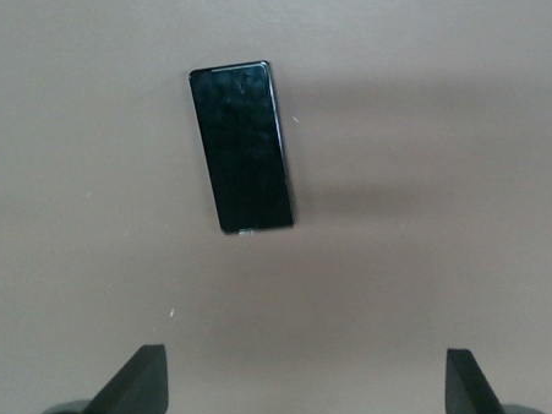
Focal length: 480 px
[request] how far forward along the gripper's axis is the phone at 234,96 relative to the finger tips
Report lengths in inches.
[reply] 10.9
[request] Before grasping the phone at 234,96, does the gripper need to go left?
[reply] Yes.
